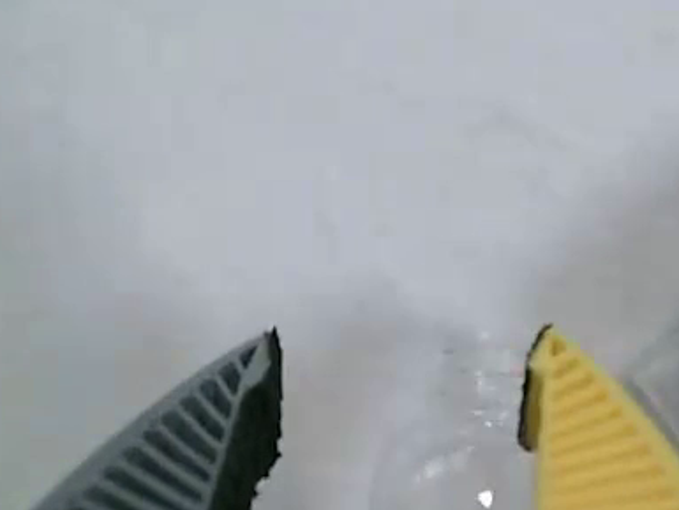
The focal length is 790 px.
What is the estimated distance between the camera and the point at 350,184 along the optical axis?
0.637 ft

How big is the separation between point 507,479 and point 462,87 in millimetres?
90

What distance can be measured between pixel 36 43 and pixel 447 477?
161 mm

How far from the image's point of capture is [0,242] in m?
0.226

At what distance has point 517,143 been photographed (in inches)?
7.13

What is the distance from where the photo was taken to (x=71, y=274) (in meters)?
0.219

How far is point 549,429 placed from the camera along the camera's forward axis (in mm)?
109

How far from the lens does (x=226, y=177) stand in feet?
0.671

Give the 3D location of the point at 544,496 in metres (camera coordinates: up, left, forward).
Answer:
(-0.029, -0.025, 0.098)

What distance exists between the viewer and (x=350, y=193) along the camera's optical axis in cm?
19.4

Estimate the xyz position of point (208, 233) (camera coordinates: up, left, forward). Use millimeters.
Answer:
(5, 34, 206)

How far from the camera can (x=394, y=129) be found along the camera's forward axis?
0.626 ft

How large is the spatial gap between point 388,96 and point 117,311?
92 millimetres

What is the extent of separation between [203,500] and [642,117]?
0.415 feet

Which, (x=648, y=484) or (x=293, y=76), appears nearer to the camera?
(x=648, y=484)

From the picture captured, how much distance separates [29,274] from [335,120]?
0.322 feet

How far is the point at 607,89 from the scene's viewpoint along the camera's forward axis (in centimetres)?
17.5

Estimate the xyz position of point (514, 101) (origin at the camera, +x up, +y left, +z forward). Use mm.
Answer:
(35, -40, 182)

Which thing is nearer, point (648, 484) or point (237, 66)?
point (648, 484)

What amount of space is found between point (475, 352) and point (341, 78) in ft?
0.242

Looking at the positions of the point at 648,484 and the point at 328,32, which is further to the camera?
the point at 328,32
